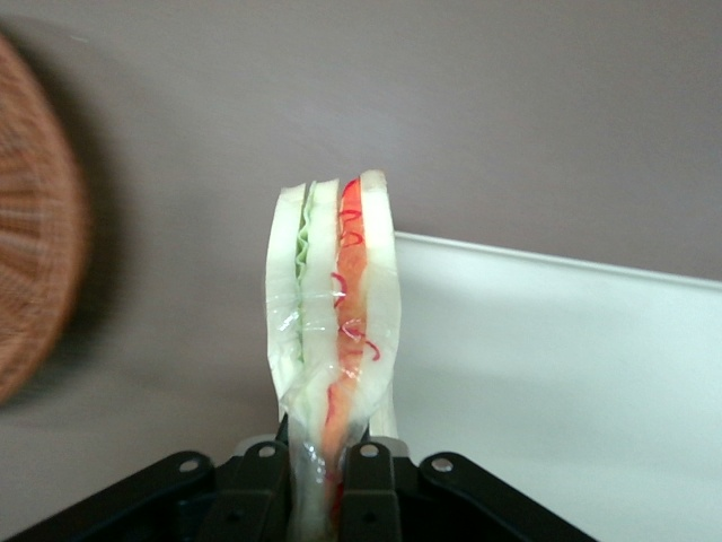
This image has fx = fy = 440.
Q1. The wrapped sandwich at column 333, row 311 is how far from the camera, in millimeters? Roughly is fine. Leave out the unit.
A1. 153

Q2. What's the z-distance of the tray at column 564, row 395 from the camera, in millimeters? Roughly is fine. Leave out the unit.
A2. 315

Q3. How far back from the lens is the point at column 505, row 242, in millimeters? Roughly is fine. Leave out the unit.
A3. 301

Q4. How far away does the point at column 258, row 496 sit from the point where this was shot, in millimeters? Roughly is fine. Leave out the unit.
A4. 92

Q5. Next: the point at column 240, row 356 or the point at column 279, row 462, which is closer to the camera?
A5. point at column 279, row 462

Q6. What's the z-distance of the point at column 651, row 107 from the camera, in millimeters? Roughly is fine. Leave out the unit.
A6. 283

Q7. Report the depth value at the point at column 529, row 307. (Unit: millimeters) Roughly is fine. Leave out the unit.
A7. 307

